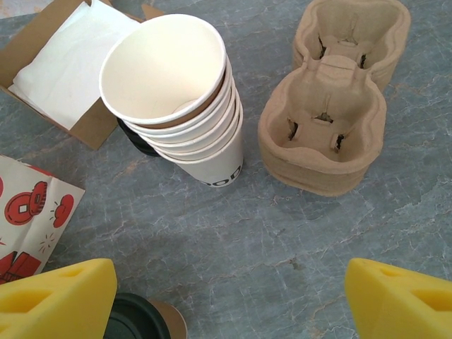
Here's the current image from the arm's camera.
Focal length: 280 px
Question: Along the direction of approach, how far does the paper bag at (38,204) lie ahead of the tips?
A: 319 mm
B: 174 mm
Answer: B

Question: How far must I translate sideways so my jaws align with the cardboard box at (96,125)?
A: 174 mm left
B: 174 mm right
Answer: A

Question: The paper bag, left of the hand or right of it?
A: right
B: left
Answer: B

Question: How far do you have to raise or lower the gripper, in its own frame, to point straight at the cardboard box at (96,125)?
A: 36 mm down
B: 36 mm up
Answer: A

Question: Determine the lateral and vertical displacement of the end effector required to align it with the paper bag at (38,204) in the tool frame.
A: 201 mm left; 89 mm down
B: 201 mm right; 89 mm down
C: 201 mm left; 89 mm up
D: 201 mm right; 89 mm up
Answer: A

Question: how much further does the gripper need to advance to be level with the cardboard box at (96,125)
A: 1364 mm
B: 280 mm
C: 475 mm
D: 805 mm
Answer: B

